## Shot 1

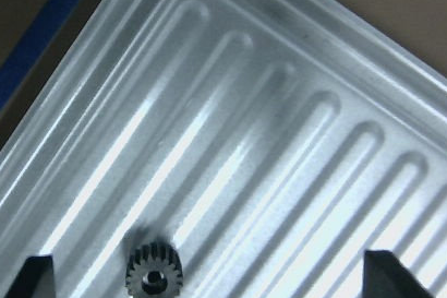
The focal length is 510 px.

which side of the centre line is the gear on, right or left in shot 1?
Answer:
left
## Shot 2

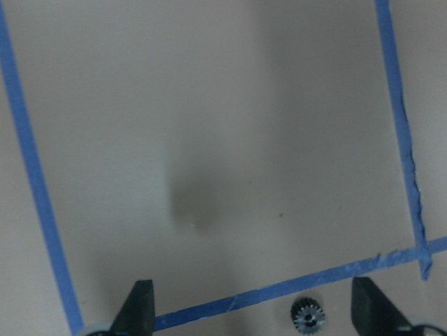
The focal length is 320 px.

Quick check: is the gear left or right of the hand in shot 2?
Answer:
right
